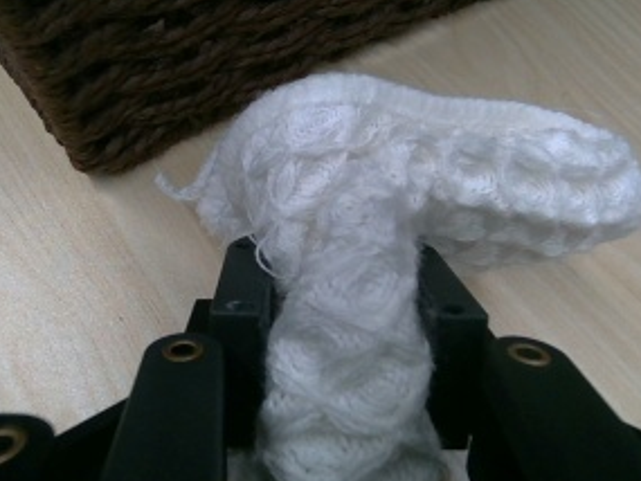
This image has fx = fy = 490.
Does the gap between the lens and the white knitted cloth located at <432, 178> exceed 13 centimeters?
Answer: nope
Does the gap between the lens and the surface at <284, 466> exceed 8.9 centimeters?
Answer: nope
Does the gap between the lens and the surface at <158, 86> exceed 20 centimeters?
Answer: nope
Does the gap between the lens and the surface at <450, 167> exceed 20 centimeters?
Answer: nope
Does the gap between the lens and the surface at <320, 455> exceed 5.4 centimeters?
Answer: yep
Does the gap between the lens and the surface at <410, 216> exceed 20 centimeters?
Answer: nope
